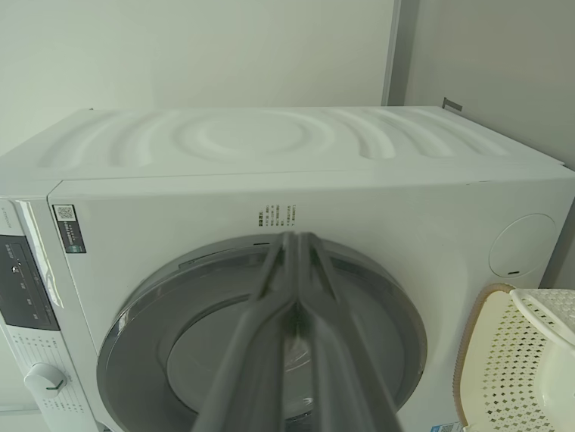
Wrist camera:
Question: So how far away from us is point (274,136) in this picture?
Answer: 572 millimetres

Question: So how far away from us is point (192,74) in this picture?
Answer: 904 millimetres

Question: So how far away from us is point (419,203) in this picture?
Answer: 450 millimetres

